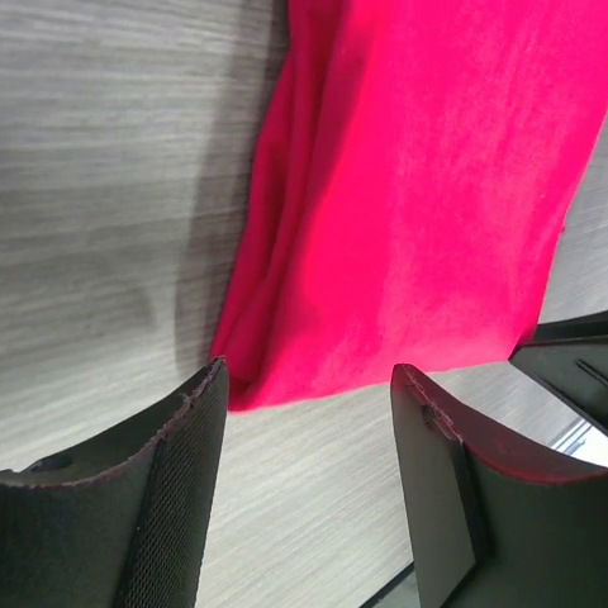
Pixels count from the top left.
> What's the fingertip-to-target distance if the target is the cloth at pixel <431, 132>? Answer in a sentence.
The straight-line distance between the gripper tips and the cloth at pixel <431, 132> is 9.4 cm.
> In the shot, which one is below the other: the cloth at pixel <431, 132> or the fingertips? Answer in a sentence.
In the shot, the fingertips are below the cloth at pixel <431, 132>.
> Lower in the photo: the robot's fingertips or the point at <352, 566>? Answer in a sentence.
In the photo, the point at <352, 566> appears lower than the robot's fingertips.
